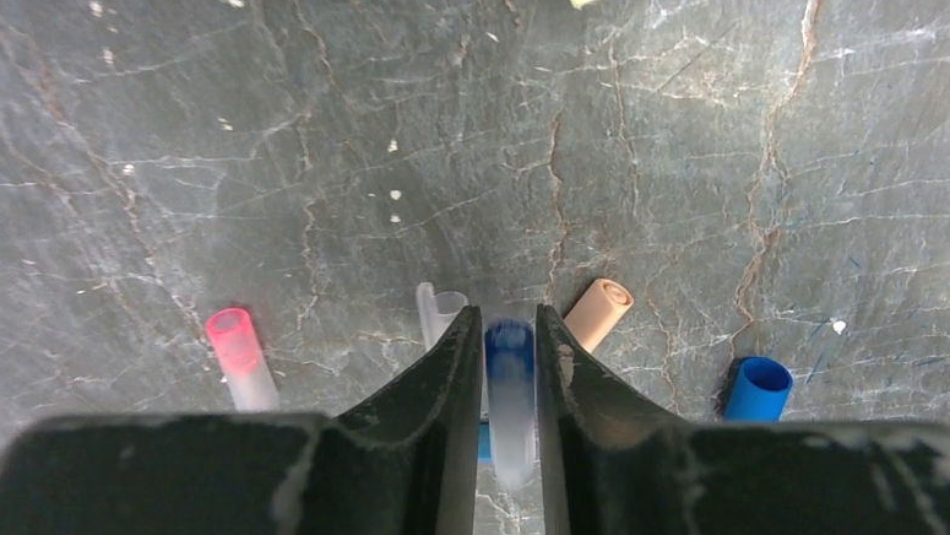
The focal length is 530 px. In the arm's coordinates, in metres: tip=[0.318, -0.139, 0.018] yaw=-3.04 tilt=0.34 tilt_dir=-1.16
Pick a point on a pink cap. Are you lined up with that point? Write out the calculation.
Pink cap: at (231, 330)
Going straight down, the gripper lands at: (508, 315)
Gap right in the picture ≈ -0.084 m
Gap up in the picture ≈ -0.009 m
Picture right, in the arm's axes = (cos(yaw), sin(yaw)) = (cos(-3.04), sin(-3.04)) = (-0.995, -0.101)
Picture up, in the arm's axes = (-sin(yaw), cos(yaw)) = (0.101, -0.995)
Move = gap right × picture right + gap up × picture up = -0.084 × (-0.995, -0.101) + (-0.009) × (0.101, -0.995) = (0.083, 0.017) m
Target = tip + move = (0.318, -0.139) + (0.083, 0.017) = (0.401, -0.122) m
Distance to move = √(0.083² + 0.017²) = 0.085 m
Lined up (within 0.02 m)? 0.085 ≥ 0.02, so no
